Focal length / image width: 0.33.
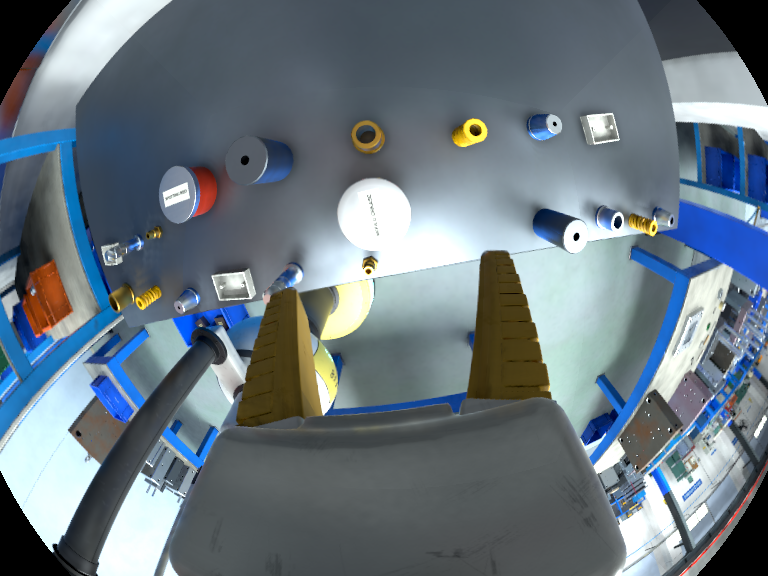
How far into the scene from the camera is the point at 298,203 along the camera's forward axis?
0.282m

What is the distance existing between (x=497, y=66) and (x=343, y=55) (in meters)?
0.181

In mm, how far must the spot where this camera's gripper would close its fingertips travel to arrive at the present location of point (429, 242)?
151

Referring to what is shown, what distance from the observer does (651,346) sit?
4.933 ft

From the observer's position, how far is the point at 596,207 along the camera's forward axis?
265 millimetres

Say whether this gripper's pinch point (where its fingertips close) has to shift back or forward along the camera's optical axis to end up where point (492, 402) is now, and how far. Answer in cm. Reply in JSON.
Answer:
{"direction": "back", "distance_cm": 11.4}

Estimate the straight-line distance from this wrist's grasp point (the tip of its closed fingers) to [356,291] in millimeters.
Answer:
848

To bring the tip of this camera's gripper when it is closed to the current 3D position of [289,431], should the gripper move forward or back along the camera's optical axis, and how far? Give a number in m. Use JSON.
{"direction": "back", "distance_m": 0.119}

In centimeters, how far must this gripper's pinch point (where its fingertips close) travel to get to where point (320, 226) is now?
16.6

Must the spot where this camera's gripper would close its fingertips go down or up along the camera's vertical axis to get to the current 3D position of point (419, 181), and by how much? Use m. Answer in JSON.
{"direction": "up", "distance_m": 0.119}

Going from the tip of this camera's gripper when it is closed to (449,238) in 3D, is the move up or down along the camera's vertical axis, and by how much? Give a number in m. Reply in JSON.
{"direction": "up", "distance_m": 0.059}

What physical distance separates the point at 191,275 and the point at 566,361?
83.66 inches

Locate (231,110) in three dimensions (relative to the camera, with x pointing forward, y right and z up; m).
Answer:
(0.227, -0.192, 0.223)

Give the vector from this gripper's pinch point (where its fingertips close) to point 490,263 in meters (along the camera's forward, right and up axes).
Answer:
(-0.035, 0.055, 0.013)

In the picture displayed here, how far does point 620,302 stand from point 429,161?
6.529ft

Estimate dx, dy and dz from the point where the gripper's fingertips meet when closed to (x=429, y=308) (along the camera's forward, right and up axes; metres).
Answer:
(1.173, 0.238, -0.109)

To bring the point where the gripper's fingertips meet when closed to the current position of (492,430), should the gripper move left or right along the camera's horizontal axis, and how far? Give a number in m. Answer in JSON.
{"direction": "right", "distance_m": 0.016}

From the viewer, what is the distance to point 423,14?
0.175m

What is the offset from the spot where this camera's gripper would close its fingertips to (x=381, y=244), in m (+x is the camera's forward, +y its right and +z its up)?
(0.085, -0.006, 0.043)

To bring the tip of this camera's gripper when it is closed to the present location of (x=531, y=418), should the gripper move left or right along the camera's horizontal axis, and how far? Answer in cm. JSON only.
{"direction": "right", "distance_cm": 2.4}
